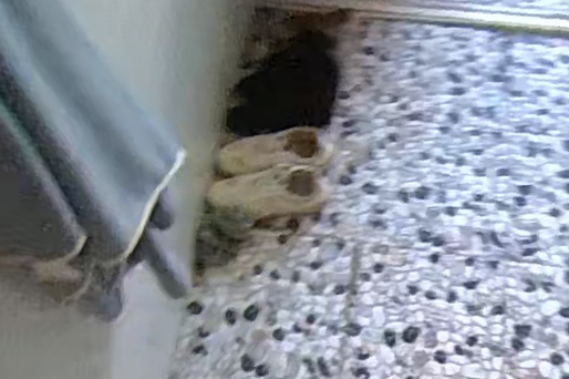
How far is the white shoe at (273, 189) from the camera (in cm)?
136.1
